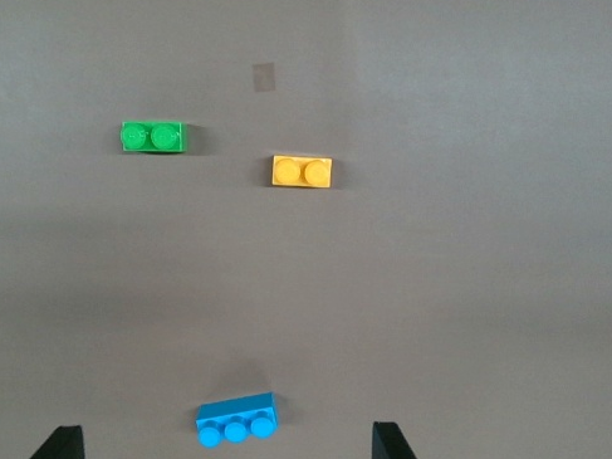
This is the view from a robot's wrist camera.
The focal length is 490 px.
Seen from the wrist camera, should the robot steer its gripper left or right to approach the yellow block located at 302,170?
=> Right
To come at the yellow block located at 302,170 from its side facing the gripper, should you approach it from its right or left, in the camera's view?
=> Left
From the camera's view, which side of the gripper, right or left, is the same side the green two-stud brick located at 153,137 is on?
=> Left
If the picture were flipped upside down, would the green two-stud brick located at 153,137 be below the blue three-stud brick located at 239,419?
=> Yes
